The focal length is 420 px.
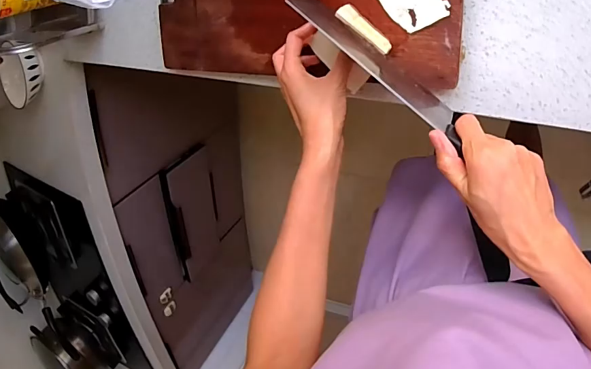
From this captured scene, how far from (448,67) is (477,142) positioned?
0.439 ft

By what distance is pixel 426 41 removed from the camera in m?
0.403

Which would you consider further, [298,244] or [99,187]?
[99,187]

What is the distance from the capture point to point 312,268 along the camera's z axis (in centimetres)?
39.4

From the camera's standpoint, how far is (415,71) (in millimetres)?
426

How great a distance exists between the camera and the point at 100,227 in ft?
3.088

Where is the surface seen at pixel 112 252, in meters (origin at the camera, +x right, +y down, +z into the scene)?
(-0.469, 0.182, 0.980)

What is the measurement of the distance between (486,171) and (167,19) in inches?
18.00

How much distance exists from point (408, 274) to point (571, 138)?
0.994m

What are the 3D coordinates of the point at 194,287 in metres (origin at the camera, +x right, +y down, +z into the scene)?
(-0.354, 0.353, 1.372)

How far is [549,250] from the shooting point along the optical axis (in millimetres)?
285

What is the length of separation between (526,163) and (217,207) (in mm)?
1218

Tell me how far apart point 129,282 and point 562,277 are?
3.394 feet

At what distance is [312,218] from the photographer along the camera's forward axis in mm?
393

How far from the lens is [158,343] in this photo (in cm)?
118.6

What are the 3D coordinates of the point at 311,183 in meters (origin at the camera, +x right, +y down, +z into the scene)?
(0.015, -0.001, 0.391)

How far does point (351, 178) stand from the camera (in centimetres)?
147.3

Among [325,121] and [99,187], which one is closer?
[325,121]

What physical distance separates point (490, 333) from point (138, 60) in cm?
59.9

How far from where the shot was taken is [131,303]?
107.1 cm
